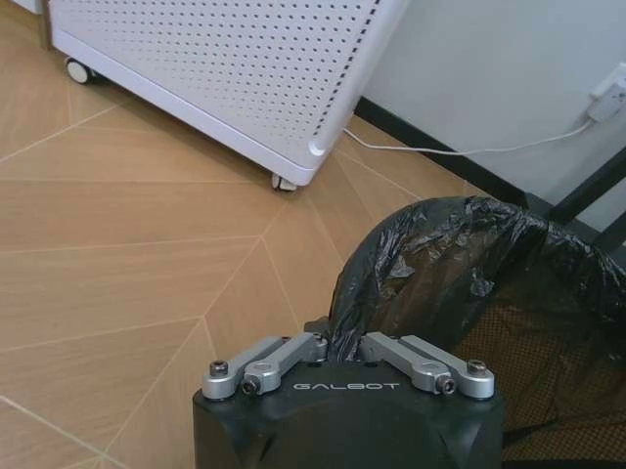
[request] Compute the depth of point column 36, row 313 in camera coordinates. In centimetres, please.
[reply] 48 centimetres
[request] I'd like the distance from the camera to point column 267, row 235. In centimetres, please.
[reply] 71 centimetres
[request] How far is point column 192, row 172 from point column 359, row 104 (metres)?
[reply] 0.60 metres
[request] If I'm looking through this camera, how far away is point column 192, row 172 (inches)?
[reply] 29 inches
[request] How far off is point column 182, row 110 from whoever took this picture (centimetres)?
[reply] 72 centimetres
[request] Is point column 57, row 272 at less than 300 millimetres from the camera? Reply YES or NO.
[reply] NO
